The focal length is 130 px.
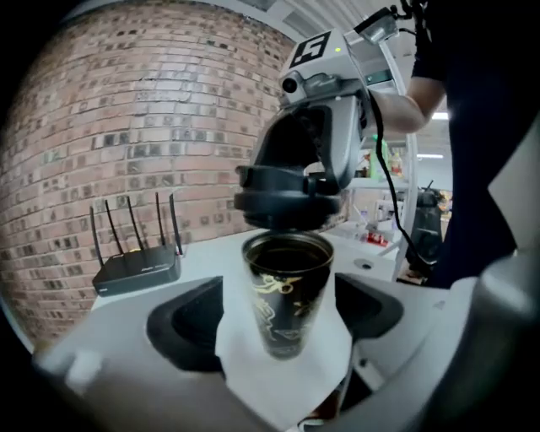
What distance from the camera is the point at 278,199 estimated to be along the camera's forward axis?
8.6 cm

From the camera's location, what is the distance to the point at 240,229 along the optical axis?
61.7 cm

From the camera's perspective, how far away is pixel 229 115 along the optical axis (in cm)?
48.3

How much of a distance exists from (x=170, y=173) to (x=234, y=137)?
0.319 meters

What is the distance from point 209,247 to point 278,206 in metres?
0.468

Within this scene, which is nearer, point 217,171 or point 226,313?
point 226,313

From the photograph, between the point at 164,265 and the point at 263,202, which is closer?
the point at 263,202

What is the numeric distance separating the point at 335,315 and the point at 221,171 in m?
0.607

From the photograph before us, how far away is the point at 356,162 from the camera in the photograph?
0.101 meters

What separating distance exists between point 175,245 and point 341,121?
0.515 meters

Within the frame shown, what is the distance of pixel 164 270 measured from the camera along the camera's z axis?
236mm

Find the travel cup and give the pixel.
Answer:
(287, 298)

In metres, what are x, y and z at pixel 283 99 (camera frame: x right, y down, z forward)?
(0.014, -0.147, 0.130)

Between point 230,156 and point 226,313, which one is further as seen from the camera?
point 230,156

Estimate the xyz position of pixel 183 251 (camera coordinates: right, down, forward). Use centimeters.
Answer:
(-33.7, 14.0, 41.1)

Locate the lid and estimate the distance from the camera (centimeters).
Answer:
(287,202), 8.6 centimeters

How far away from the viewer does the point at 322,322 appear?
0.174 metres

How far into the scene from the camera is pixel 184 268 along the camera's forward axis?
313 mm

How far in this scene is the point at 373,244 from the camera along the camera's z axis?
68.2 centimetres
